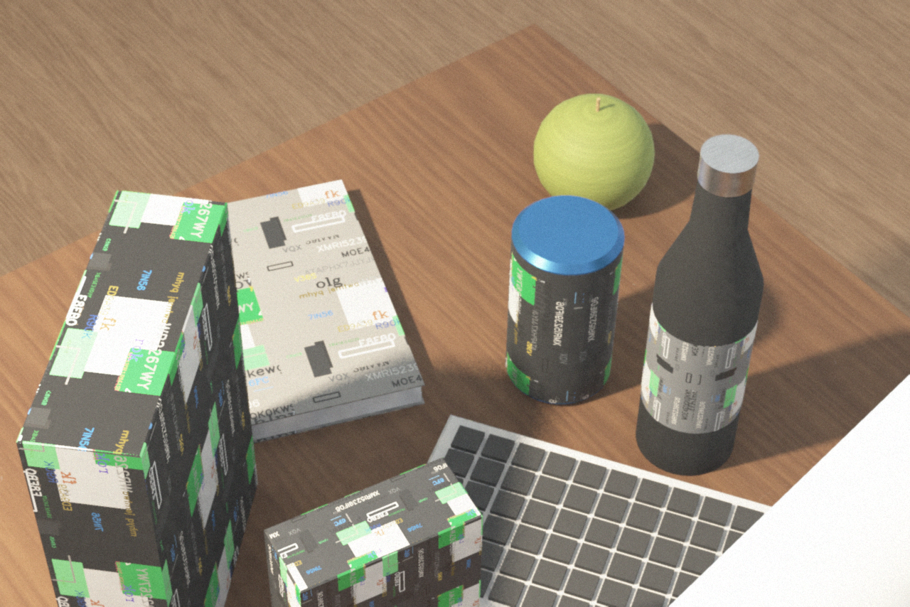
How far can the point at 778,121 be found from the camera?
2.58 meters

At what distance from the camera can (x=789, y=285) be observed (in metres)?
1.21

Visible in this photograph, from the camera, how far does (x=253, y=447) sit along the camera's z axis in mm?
1063

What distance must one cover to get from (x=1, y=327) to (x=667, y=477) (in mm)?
436

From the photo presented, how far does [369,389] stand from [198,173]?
1422 mm

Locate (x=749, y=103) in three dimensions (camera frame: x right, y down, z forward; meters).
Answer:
(0.419, -0.284, 2.605)

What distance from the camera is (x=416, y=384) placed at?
1122 millimetres

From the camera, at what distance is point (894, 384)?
115.1 centimetres

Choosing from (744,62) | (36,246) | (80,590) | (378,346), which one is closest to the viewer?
(80,590)

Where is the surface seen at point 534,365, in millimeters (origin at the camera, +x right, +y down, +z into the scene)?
(49, 38, 1112)

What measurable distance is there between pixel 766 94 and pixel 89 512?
6.295 ft

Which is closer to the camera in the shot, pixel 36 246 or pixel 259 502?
pixel 259 502

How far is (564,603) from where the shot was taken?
3.327ft

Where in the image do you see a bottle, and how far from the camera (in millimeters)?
[703, 320], 1001 millimeters

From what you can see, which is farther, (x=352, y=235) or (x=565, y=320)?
(x=352, y=235)

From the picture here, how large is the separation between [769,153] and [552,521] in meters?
1.56

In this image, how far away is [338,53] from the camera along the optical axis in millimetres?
2672

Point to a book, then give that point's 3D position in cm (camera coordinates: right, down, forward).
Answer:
(315, 315), at (-8.8, 0.8, 116.1)

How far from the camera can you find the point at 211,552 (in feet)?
3.21
